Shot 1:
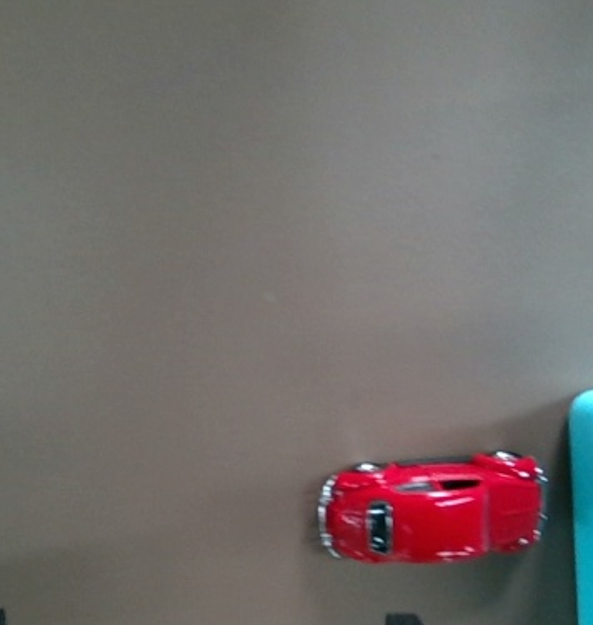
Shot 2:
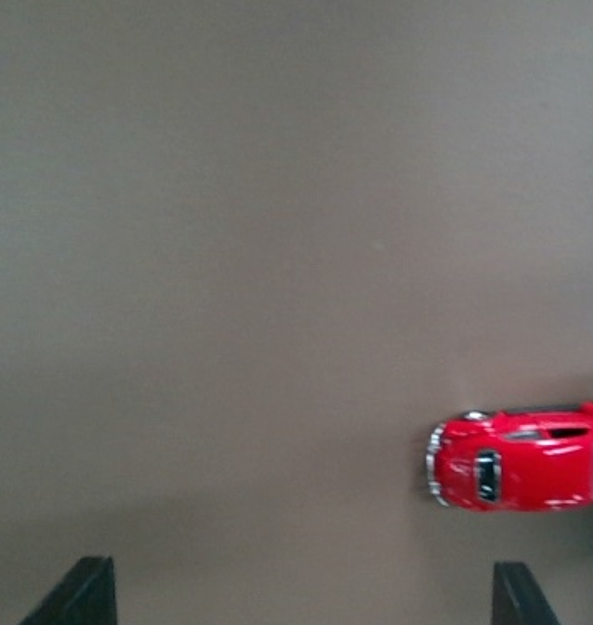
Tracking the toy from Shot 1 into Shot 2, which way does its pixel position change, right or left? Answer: right
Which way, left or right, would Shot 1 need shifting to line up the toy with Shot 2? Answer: right
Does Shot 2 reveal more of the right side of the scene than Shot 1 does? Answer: no
